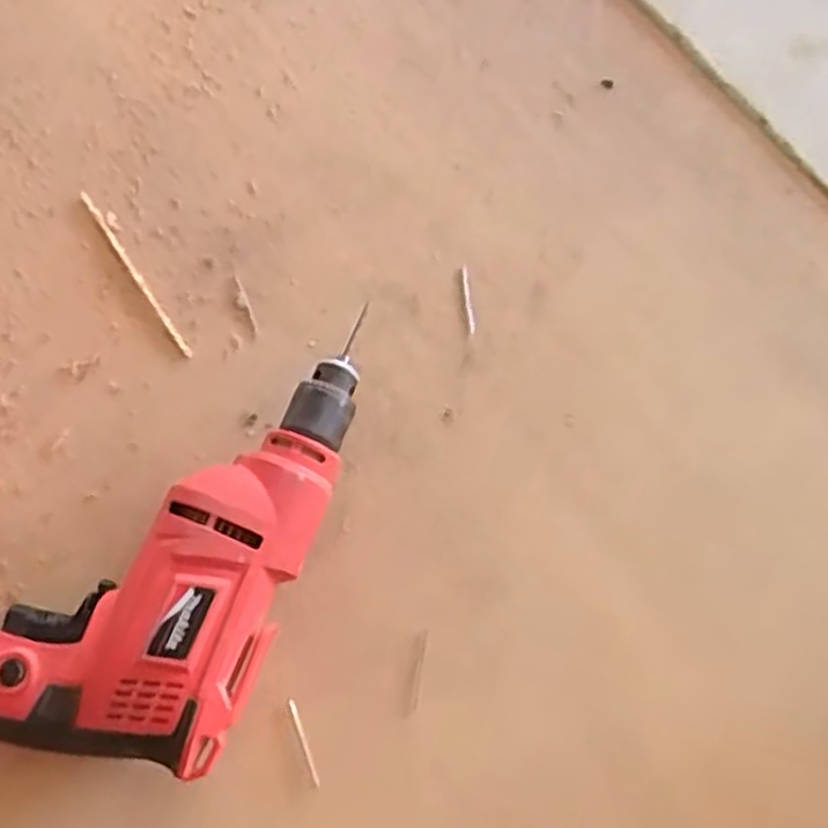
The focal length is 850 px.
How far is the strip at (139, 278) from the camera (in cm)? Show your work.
Edges: (80, 191), (189, 358)
Actual span ≈ 11.7 cm
Span in the image = √((189 - 80)² + (358 - 191)²) = 199 px
Depth = focal length × actual span / span in the image = 850 × 11.7 / 199 = 50.0 cm
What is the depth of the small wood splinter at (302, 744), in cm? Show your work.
Edges: (289, 698), (318, 789)
Actual span ≈ 4.7 cm
Span in the image = √((318 - 289)² + (789 - 698)²) = 96 px
Depth = focal length × actual span / span in the image = 850 × 4.7 / 96 = 41.6 cm
